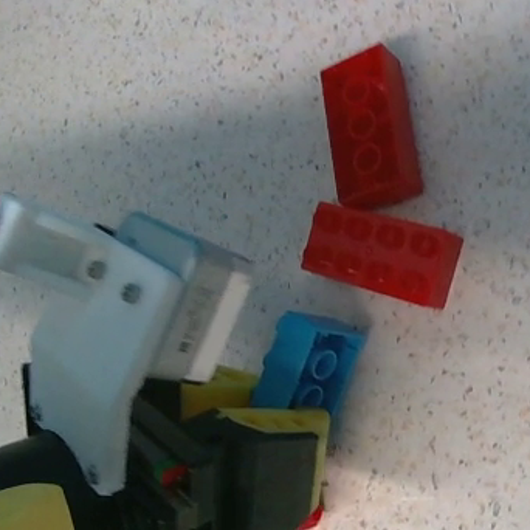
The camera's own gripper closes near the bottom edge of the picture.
How distant is the blue brick located at column 309, row 366 from the gripper fingertips (mm)? A rough figure will do.
Answer: 155
How distant is the red lego located at column 371, row 130 from the gripper fingertips (mm)? A rough figure will do.
Answer: 190
